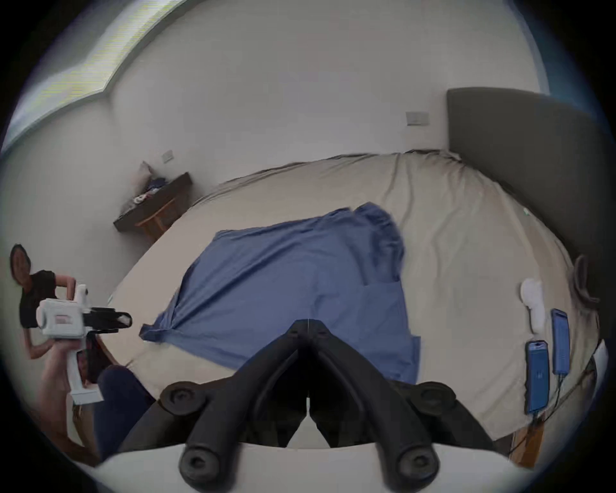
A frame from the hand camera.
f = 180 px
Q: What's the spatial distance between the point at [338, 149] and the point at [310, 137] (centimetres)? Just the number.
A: 22
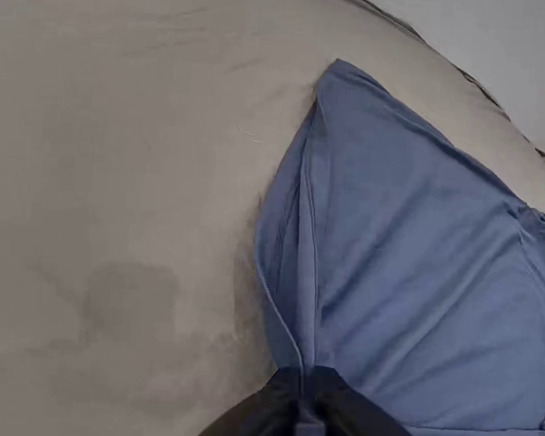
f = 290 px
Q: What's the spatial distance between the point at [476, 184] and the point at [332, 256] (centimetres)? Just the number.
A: 30
